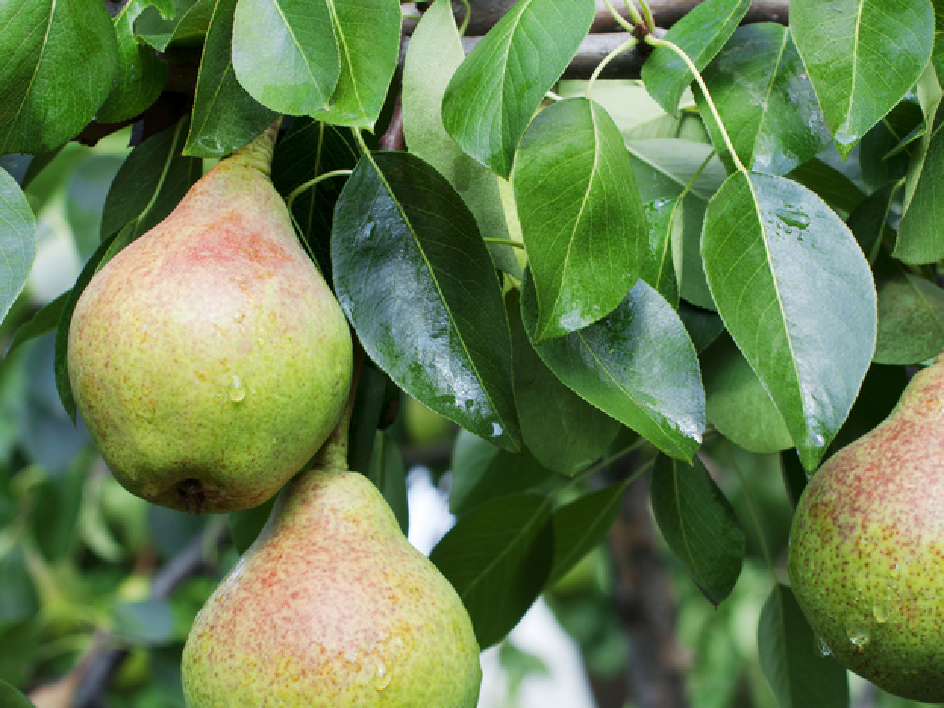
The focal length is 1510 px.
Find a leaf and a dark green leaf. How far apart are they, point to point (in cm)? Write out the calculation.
Leaf: pixel (791, 300), depth: about 35.4 cm
Dark green leaf: pixel (426, 291), depth: about 38.2 cm
Gap in the image plane: about 8.6 cm
Depth gap = 38.2 - 35.4 = 2.8 cm
Straight-line distance = sqrt(gap in the image plane^2 + depth gap^2) = sqrt(8.6^2 + 2.8^2) = 9.0 cm
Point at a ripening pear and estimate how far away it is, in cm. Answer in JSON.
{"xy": [211, 349], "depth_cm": 34.3}
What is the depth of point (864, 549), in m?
0.362
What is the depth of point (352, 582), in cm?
35.9
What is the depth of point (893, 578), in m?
0.357
